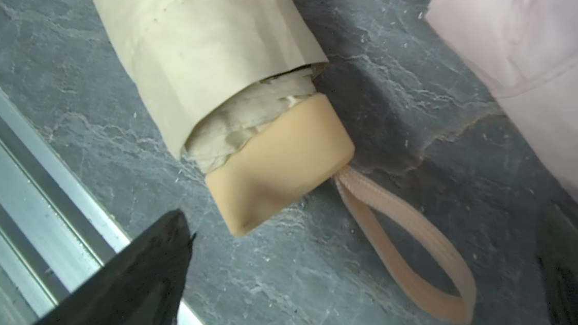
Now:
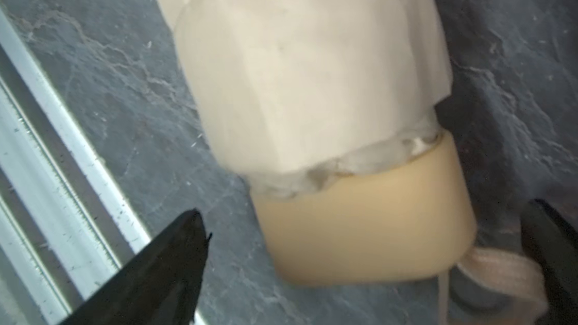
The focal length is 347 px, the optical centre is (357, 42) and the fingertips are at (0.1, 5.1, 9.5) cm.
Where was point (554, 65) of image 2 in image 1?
[405, 36]
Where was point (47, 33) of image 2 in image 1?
[62, 131]
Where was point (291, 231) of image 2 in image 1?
[228, 189]
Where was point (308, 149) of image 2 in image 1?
[202, 106]
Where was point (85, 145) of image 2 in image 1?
[98, 210]
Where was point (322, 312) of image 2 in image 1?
[295, 286]
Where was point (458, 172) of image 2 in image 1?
[329, 111]
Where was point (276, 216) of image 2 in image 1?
[217, 180]
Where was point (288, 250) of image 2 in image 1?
[227, 199]
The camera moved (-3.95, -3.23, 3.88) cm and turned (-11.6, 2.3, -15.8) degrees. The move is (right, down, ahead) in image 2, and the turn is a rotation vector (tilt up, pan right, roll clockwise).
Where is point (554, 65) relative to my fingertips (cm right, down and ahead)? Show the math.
Match in image 1: (405, 36)
Lens distortion: small
Without the rotation = (405, 36) rotated by (11.6, -2.3, 15.8) degrees = (401, -23)
Parallax in x = 401 − 554 = -153 px
Pixels from centre = 401 − 357 = 44 px
Depth = (focal length × move right − pixels from centre × move ahead) / parallax = (347 × (-3.95) − 44 × 3.88) / (-153) = (-1370.65 − 170.72) / (-153) = -1541.37 / (-153) = 10.1 cm
Right of the camera = (x − centre x) × depth / focal length = (554 − 357) × 10.1 / 347 = 5.7 cm
Down from the camera = (y − centre y) × depth / focal length = (65 − 42) × 10.1 / 347 = 0.7 cm
From the fingertips = (right, down, depth) − fingertips = (5.7, 0.7, 10.1) − (0.1, 5.1, 9.5) = (5.6, -4.4, 0.6) cm
Between the fingers? no
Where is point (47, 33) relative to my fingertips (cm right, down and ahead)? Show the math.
Match in image 1: (62, 131)
Lens distortion: small, but non-square pixels can throw off triangulation
Depth by eye ≈ 12.8 cm
Right of the camera = (x − centre x) × depth / focal length = (47 − 357) × 12.8 / 347 = -11.4 cm
Down from the camera = (y − centre y) × depth / focal length = (33 − 42) × 12.8 / 347 = -0.3 cm
From the fingertips = (right, down, depth) − fingertips = (-11.4, -0.3, 12.8) − (0.1, 5.1, 9.5) = (-11.5, -5.4, 3.3) cm
Between the fingers? no
